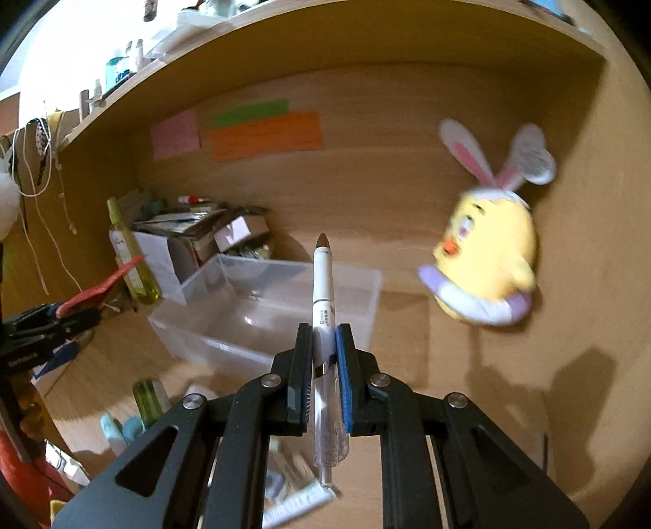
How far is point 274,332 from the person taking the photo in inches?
13.16

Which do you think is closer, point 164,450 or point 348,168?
point 164,450

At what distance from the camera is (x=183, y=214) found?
393mm

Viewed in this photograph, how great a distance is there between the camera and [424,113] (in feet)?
0.949

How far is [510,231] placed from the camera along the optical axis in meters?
0.216

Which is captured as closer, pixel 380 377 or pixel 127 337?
pixel 380 377

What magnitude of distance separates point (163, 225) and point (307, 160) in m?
0.273

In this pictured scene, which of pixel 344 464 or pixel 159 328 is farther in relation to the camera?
pixel 159 328

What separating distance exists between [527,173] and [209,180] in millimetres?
523

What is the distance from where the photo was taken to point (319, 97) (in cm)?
31.7

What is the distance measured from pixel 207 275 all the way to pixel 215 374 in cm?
15.1

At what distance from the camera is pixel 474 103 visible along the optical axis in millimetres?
254

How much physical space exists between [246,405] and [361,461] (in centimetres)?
18.5

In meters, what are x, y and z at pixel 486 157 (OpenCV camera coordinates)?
(0.249, -0.170, 0.291)

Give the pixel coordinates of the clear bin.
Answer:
(265, 309)

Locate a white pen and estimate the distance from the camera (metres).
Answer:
[324, 322], 0.121 metres

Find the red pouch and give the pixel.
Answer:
[102,285]

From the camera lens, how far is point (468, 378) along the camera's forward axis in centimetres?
23.4

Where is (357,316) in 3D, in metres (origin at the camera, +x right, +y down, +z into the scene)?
(0.050, 0.063, 0.341)

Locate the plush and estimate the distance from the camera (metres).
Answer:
(488, 261), 0.233 metres

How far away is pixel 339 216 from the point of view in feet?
1.367
